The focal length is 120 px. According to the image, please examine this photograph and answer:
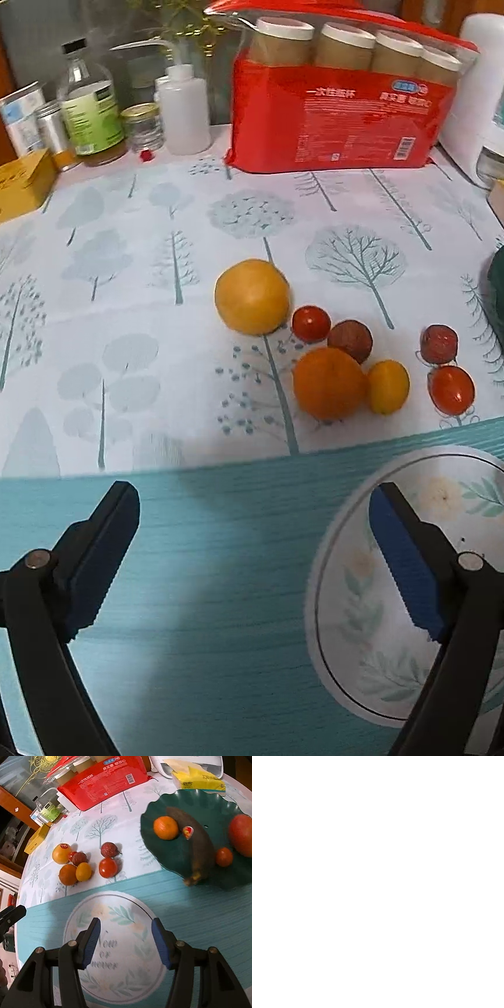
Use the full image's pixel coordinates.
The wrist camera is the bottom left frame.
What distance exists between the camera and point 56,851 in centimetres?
24.8

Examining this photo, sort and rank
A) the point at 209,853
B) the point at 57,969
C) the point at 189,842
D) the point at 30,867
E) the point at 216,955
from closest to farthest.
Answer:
the point at 216,955, the point at 209,853, the point at 189,842, the point at 57,969, the point at 30,867

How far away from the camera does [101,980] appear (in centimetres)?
14.4

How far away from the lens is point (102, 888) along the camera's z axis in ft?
0.679

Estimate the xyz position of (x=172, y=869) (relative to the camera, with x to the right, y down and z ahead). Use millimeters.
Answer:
(59, -17, 141)

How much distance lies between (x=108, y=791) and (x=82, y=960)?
1.450 feet

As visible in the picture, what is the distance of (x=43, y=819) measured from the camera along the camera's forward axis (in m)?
0.441

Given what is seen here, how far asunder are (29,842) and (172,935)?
2.481 feet

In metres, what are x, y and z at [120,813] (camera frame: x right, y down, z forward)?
(-0.013, -0.181, 0.273)

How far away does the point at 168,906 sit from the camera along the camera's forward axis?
0.152 meters

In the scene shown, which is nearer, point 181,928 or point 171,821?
point 181,928

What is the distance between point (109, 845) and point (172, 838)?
0.357 ft

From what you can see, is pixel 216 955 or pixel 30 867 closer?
pixel 216 955

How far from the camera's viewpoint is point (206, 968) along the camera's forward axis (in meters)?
0.048

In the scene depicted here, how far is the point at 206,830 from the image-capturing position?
0.159 metres

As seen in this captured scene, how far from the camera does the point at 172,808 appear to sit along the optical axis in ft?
0.547

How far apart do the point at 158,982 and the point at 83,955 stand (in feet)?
0.418
